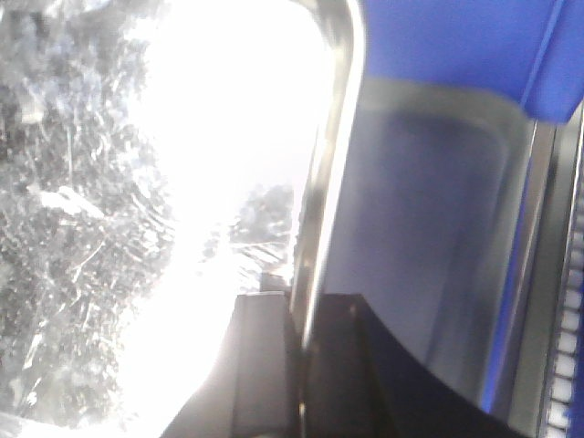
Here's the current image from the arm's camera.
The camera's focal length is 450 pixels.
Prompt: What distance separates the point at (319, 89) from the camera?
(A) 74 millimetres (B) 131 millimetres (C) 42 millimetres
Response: B

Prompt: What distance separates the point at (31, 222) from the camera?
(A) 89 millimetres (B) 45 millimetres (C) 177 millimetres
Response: C

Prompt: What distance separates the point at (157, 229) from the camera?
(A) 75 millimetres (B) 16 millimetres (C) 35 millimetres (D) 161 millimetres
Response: D

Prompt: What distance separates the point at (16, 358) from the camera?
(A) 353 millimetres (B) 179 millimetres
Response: B

